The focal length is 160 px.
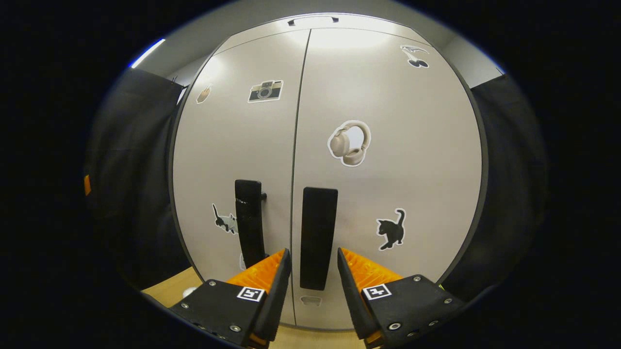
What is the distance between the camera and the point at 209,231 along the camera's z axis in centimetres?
20.3

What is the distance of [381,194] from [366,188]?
2.0cm

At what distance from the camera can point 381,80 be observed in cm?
15.4

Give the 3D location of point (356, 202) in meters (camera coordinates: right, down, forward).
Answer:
(0.050, 0.031, 0.164)

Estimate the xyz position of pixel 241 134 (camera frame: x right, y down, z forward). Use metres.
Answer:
(-0.092, -0.065, 0.184)

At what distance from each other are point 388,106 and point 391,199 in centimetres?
12.7

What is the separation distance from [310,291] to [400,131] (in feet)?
0.923

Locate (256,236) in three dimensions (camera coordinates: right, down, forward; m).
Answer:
(-0.056, 0.067, 0.140)

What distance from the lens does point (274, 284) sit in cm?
8.4

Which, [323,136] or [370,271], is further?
[323,136]

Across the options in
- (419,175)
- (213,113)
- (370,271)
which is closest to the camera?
(370,271)

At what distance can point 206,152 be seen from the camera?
0.630 ft

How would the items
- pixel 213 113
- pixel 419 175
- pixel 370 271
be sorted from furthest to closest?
1. pixel 213 113
2. pixel 419 175
3. pixel 370 271

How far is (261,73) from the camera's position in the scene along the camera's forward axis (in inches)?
7.11

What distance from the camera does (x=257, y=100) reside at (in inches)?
7.12

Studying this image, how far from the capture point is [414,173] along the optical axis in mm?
152

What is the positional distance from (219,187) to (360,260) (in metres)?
0.200

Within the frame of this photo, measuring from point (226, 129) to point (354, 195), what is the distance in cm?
19.5

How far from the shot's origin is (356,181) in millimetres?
164

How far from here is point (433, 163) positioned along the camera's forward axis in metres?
0.147

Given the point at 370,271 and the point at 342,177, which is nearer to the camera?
the point at 370,271

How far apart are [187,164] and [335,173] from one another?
0.243 m
